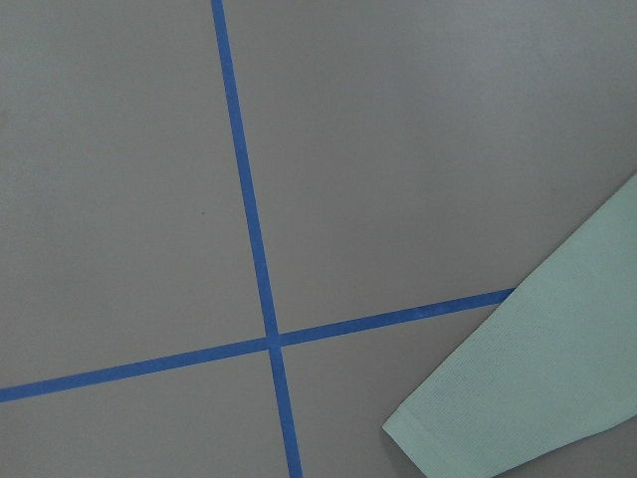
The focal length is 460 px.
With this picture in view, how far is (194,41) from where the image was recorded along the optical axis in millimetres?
408

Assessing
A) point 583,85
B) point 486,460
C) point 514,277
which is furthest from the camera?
point 583,85

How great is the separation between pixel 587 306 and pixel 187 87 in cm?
38.5

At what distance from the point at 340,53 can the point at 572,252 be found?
26.3 centimetres

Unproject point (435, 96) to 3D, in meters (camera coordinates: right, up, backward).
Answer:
(0.103, 0.128, -0.408)

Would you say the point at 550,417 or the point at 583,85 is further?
the point at 583,85

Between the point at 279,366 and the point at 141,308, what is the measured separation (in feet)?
0.391

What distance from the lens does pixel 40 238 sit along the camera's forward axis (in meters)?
0.375

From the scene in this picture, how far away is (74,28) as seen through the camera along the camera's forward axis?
405 mm

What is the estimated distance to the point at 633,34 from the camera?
0.426m

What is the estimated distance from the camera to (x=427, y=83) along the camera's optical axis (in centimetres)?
40.9

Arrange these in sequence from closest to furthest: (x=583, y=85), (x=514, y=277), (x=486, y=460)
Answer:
(x=486, y=460) < (x=514, y=277) < (x=583, y=85)

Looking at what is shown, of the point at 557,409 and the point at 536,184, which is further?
the point at 536,184

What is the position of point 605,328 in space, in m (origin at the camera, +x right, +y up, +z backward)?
(0.235, -0.071, -0.379)

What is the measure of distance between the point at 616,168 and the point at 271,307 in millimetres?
322

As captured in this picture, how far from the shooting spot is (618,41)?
42.4cm

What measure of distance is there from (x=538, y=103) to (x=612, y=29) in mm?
107

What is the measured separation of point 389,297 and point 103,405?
0.239m

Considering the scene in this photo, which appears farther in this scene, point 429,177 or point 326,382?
point 429,177

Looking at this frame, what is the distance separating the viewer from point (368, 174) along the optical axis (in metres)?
0.394

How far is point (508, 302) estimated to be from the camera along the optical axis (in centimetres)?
37.9

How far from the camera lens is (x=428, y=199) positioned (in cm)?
39.3

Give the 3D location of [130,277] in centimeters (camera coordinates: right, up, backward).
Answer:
(-15.1, -2.9, -37.3)
